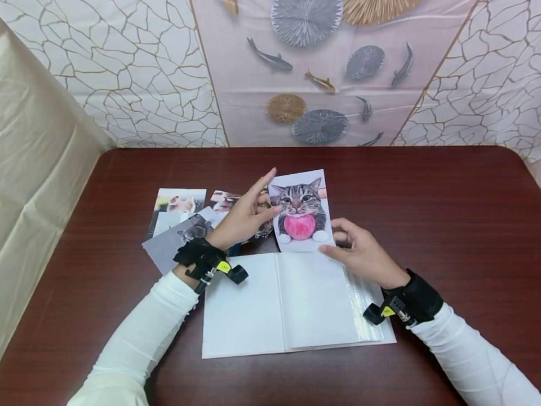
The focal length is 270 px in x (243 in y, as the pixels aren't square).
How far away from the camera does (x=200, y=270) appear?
0.416 metres

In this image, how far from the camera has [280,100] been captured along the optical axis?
528mm

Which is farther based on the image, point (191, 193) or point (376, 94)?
point (191, 193)

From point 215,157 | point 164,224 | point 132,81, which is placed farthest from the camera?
point 215,157

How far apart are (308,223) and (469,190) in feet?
1.296

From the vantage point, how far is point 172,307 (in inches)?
15.61

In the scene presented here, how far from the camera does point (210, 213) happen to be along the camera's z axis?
569mm

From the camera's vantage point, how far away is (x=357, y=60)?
1.452ft

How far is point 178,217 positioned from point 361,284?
0.380 meters

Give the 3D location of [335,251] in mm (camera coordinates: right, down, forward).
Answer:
(101, 85, 426)

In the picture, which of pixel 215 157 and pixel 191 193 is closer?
pixel 191 193

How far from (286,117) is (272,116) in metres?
0.029

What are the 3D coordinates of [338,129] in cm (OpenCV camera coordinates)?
(15.0, -18.0, 59.7)

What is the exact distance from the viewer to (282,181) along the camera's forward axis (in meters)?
0.485

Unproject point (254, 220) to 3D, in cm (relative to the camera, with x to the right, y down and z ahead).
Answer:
(-2.7, 3.3, 45.8)

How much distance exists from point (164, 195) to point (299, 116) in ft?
1.135

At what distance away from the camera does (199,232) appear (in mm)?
545

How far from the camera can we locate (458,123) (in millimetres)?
571

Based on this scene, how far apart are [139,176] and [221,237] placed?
0.320 metres

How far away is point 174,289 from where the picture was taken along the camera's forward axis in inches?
15.93

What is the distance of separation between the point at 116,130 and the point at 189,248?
0.382 metres

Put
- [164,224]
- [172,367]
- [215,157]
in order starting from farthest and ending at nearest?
[215,157] → [164,224] → [172,367]
